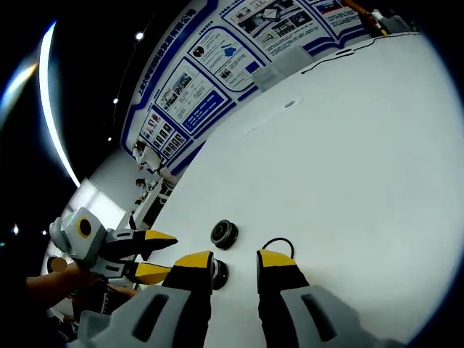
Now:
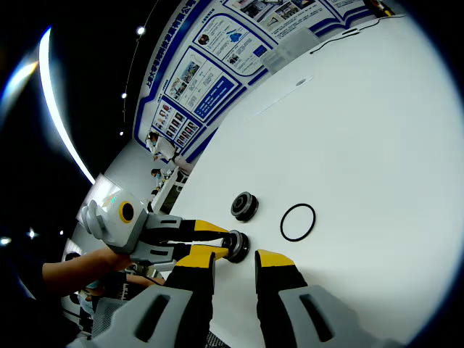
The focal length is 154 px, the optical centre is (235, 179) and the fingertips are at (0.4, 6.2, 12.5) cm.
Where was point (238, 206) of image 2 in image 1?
[218, 235]
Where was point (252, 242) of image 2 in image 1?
[231, 270]
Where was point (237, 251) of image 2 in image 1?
[215, 279]
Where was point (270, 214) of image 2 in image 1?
[250, 243]
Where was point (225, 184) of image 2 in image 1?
[207, 207]
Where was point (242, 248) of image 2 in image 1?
[220, 276]
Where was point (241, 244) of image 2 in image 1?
[220, 272]
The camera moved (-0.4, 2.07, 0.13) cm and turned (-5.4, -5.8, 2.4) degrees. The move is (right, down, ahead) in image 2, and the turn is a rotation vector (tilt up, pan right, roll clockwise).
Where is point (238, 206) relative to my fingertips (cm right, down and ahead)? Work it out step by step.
Same point in image 1: (218, 235)
Lens distortion: too large to triangulate
Estimated depth ≈ 22.0 cm
Right of the camera ≈ 0.6 cm
Down from the camera ≈ 3.9 cm
Offset = (right, down, depth) − fingertips = (0.6, 3.9, 22.0) − (0.4, 6.2, 12.5) = (0.2, -2.3, 9.5) cm
Between the fingers? no
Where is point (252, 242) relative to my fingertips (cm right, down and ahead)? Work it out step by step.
Same point in image 1: (231, 270)
Lens distortion: too large to triangulate
Estimated depth ≈ 18.5 cm
Right of the camera ≈ 2.3 cm
Down from the camera ≈ 8.1 cm
Offset = (right, down, depth) − fingertips = (2.3, 8.1, 18.5) − (0.4, 6.2, 12.5) = (1.9, 1.9, 6.0) cm
Between the fingers? no
